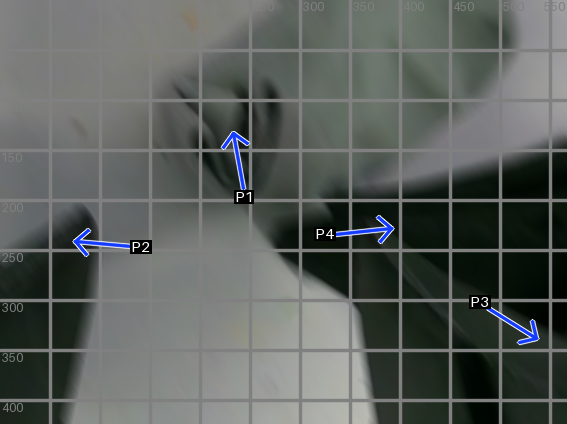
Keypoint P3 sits 9 cm from the camera.
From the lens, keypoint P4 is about 18 cm away.
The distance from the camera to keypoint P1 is 18 cm.
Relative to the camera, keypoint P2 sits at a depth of 13 cm.
